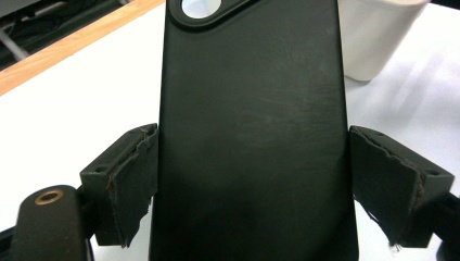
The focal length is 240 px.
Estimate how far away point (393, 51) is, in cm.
23.5
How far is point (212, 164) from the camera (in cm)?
9.6
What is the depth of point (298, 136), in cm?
9.7
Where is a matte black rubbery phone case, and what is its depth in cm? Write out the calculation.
Position in the image: (254, 198)
Opposite edges: (160, 130), (346, 130)
Apparent size = 346 - 160 = 186 px
Physical size: about 7.8 cm
Depth = focal length * physical size / apparent size = 240 * 7.8 / 186 = 10.1 cm
